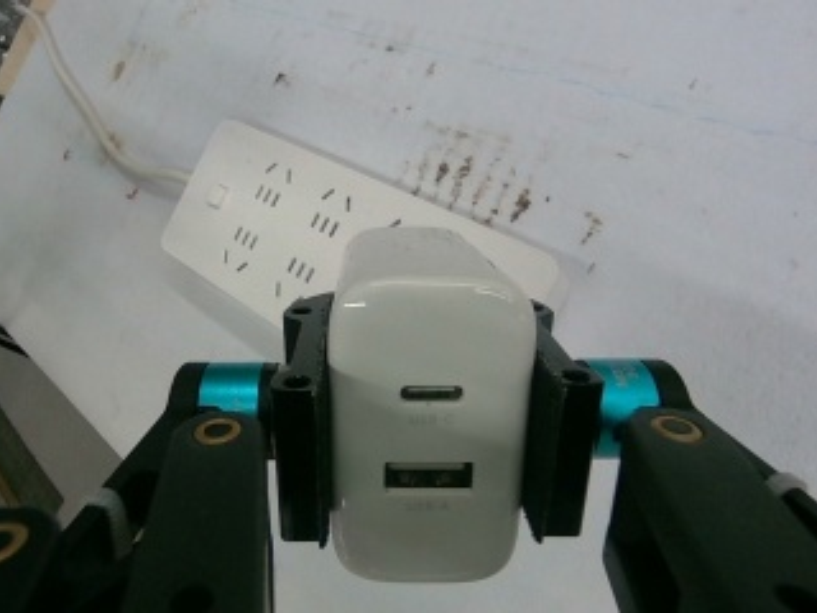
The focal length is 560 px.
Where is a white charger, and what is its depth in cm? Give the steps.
Position in the image: (432, 320)
Endpoints: (333, 404), (527, 404)
Apparent span = 527 - 333 = 194 px
True span ≈ 2.9 cm
Depth = focal length × true span / apparent span = 560 × 2.9 / 194 = 8.4 cm
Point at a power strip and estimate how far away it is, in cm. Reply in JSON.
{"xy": [274, 210], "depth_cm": 29.0}
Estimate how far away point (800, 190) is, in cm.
20.7
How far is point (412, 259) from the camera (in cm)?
8.8
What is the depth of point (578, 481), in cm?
8.0
